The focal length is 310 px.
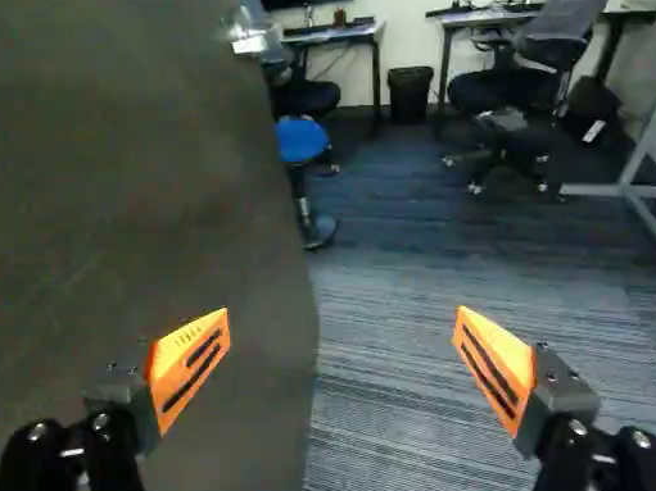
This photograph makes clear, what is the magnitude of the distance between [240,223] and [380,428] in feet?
2.66

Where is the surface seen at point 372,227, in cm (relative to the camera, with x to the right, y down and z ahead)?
(24.6, -9.8, 166.9)

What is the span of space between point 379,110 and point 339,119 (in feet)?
1.32

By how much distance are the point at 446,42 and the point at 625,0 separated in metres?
1.19

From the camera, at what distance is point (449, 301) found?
1.25 metres

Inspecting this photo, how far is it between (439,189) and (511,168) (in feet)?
1.65

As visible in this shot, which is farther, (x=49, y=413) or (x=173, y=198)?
(x=173, y=198)

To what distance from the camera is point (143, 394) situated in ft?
0.38

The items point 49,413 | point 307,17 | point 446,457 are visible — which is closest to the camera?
point 49,413

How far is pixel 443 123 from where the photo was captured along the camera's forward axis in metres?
2.60

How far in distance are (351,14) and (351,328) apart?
2.56 meters

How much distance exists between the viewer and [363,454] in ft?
2.92

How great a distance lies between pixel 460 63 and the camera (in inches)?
97.83

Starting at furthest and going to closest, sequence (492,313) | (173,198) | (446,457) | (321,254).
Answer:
(321,254), (492,313), (446,457), (173,198)

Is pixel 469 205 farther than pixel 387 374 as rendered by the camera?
Yes

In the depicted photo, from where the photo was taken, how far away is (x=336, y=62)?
2.77 m

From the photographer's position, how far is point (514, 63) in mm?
1695

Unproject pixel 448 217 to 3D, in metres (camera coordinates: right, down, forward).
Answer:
(0.657, -0.154, 1.655)

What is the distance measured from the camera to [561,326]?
1.10 m

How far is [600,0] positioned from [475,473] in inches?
74.58

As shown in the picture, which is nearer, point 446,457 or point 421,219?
point 446,457

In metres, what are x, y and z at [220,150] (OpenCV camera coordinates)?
(-0.146, -0.128, 0.417)

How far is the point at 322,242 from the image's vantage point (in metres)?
1.54
